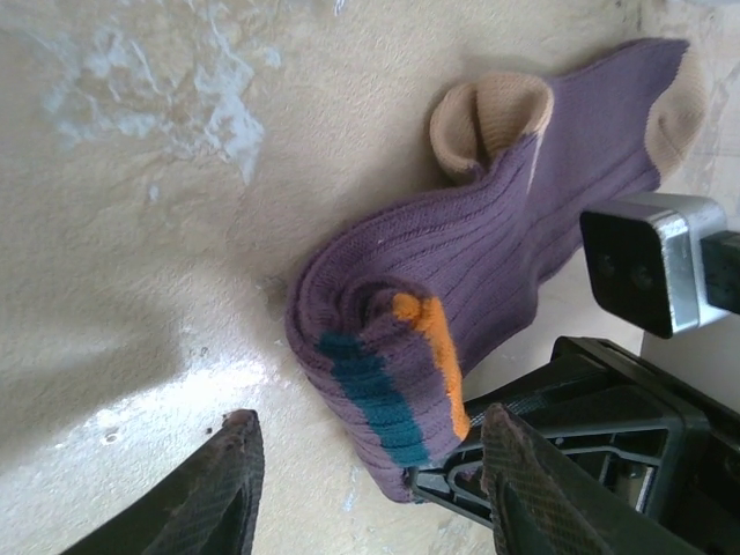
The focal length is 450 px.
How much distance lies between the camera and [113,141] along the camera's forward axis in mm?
85

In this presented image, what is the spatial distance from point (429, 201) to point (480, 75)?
2.14 inches

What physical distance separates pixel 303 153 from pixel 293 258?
0.027 metres

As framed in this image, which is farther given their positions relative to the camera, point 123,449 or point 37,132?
point 123,449

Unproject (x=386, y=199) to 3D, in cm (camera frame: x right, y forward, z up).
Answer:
(0.6, 13.6, 2.3)

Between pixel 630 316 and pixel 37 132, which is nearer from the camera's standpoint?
pixel 37 132

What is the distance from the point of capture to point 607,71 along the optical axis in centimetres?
19.1

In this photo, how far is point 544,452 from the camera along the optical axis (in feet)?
0.236

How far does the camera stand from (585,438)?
0.469 ft

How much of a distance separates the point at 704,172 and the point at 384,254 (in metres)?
0.364

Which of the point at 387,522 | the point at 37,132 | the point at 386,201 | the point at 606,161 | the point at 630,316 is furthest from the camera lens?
the point at 606,161

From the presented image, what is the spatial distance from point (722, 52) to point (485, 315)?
30.0 cm

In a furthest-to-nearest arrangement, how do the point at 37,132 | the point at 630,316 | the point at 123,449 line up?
the point at 630,316 > the point at 123,449 > the point at 37,132

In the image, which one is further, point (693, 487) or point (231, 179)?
point (693, 487)

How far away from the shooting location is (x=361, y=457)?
139 millimetres

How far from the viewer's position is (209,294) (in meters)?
0.106

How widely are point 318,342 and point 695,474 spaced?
12.9 cm

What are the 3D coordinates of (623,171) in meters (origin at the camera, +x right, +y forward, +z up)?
(0.127, 0.219, 0.050)

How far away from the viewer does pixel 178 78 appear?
90 millimetres

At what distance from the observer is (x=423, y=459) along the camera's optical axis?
0.422 ft

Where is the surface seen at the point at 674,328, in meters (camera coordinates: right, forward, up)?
(0.099, 0.142, -0.017)

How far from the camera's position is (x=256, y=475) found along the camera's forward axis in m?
0.090

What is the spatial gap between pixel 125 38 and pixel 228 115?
0.076 ft
